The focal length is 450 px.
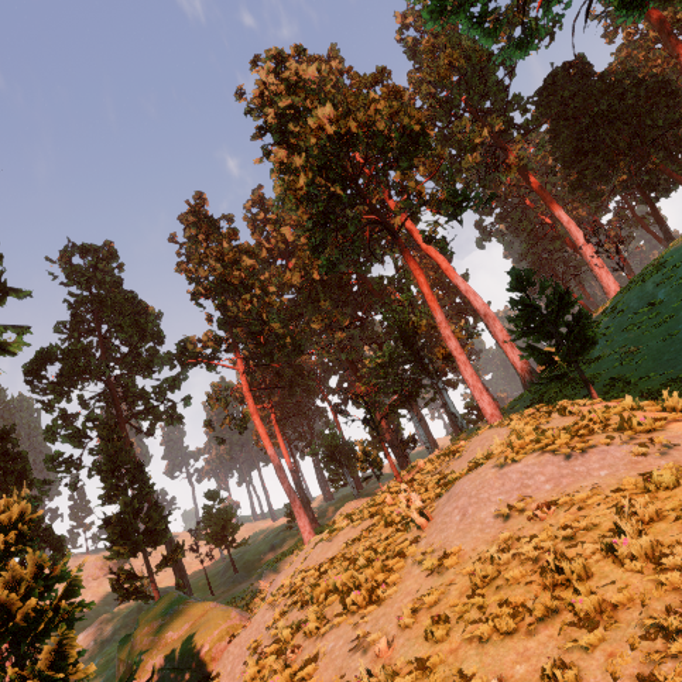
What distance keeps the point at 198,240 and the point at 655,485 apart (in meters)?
37.7

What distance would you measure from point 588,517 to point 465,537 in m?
2.28

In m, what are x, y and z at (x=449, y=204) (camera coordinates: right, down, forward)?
(4.58, -5.75, 20.41)

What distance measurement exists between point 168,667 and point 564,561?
1475 centimetres

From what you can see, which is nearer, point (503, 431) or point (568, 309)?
point (503, 431)

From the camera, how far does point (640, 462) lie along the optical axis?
8.02 meters

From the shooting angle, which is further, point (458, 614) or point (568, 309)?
point (568, 309)

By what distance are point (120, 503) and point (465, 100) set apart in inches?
1965

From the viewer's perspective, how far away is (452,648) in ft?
19.1

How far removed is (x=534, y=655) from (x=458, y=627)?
4.09 feet

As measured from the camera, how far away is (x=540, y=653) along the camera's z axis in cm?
508

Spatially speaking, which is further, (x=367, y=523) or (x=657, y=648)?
(x=367, y=523)

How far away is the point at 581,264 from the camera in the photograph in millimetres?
66451

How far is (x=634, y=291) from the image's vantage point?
25.1 metres

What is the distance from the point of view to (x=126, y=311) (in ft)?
137

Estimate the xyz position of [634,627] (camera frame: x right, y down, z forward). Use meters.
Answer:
(3.17, 3.13, 4.82)

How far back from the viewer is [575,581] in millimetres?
5709

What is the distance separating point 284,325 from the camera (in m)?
38.4

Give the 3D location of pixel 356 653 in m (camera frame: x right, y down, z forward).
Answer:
(0.25, 5.28, 7.18)

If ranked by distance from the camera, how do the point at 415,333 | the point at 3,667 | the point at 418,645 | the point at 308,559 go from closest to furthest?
1. the point at 418,645
2. the point at 3,667
3. the point at 308,559
4. the point at 415,333

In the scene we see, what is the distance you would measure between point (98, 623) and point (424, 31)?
7602 cm

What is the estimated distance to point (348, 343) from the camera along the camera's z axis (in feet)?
214

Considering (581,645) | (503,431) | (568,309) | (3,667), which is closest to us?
(581,645)
